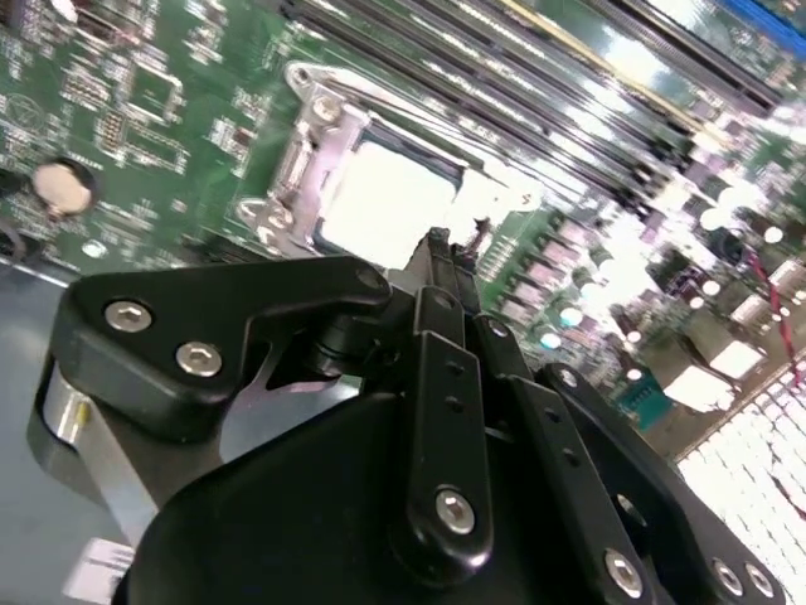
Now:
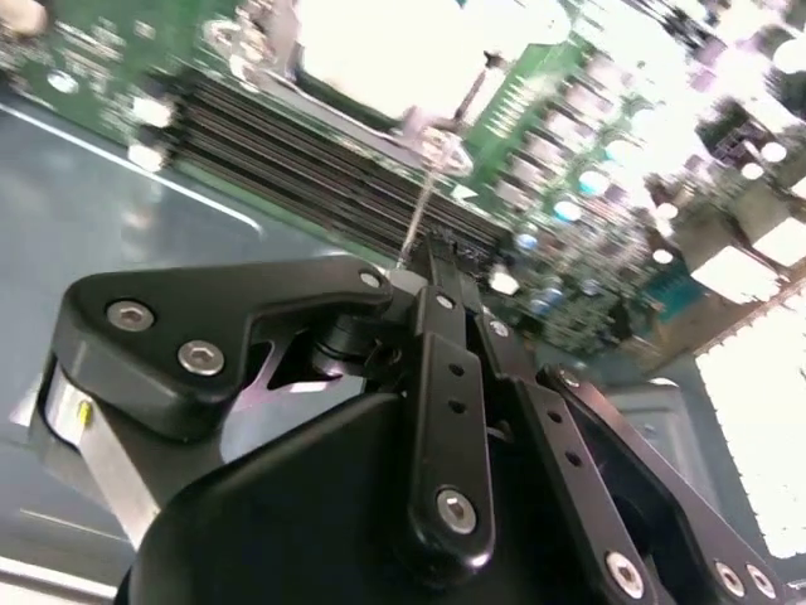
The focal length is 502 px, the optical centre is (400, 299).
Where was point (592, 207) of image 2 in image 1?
[570, 335]
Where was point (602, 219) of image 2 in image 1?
[579, 345]
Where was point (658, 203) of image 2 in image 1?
[624, 329]
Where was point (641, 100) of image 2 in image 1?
[602, 250]
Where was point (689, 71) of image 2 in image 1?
[637, 228]
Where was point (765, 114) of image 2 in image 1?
[698, 257]
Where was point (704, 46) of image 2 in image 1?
[649, 215]
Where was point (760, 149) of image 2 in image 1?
[700, 286]
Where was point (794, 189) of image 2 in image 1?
[732, 315]
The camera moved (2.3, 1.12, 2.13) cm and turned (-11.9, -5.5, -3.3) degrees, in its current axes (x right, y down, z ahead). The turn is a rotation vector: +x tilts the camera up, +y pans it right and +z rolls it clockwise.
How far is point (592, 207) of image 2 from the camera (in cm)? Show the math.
Same point in image 1: (570, 335)
Lens distortion: small
Corrected for the turn = (570, 335) rotated by (11.9, 5.5, 3.3) degrees = (627, 241)
Parallax in x = 627 - 592 = 35 px
Pixels from centre = 627 - 400 = 227 px
Depth = (focal length * move right - pixels from centre * move ahead) / parallax = (502 * 2.3 - 227 * 2.13) / 35 = (1154.6 - 483.51) / 35 = 671.09 / 35 = 19.2 cm
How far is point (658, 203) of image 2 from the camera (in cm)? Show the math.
Same point in image 1: (624, 329)
Lens distortion: small
Corrected for the turn = (624, 329) rotated by (11.9, 5.5, 3.3) degrees = (687, 238)
Parallax in y = 238 - 203 = 35 px
Pixels from centre = 238 - 299 = -61 px
Depth = (focal length * move down - pixels from centre * move ahead) / parallax = (502 * 1.12 - (-61) * 2.13) / 35 = (562.24 - (-129.93)) / 35 = 692.17 / 35 = 19.8 cm
